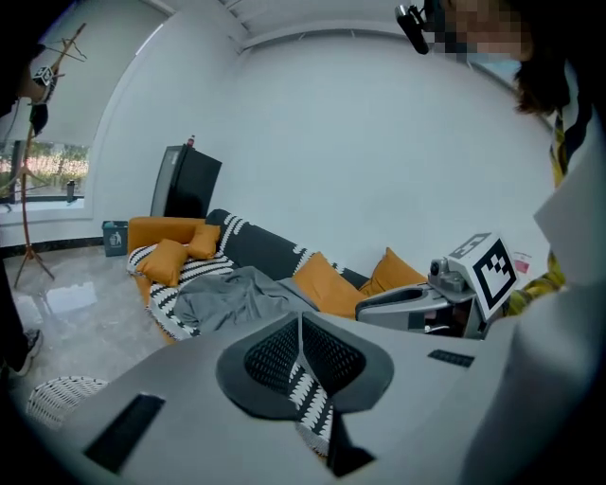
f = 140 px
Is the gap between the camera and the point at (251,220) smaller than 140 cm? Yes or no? Yes.
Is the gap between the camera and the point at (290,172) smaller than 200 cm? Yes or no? Yes.
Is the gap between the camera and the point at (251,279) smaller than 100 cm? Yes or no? Yes.
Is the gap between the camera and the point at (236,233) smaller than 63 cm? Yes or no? No.
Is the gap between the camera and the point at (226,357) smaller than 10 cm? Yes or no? Yes.
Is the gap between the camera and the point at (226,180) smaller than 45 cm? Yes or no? No.
